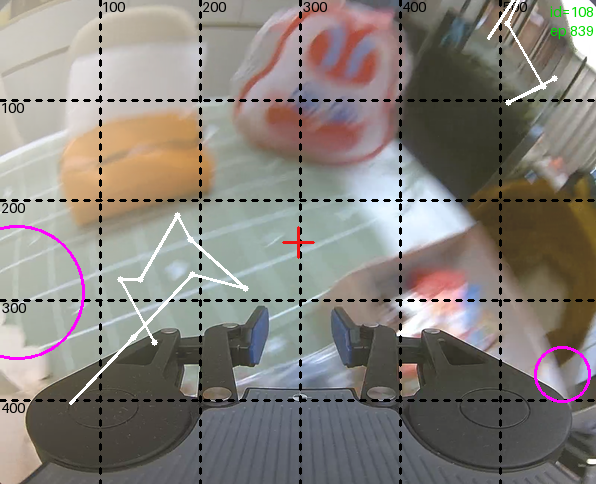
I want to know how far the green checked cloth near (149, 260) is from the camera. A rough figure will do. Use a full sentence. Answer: The z-distance from the camera to the green checked cloth near (149, 260) is 0.22 m.
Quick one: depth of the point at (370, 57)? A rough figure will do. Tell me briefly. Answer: The point at (370, 57) is at a depth of 0.25 m.
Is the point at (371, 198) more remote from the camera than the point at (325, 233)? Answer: Yes
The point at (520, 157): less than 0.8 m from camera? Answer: No
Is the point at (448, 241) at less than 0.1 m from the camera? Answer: No
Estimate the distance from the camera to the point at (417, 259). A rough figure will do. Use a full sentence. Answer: From the viewpoint of this photo, the point at (417, 259) is 0.26 m away.
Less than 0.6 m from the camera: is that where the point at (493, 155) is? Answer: No
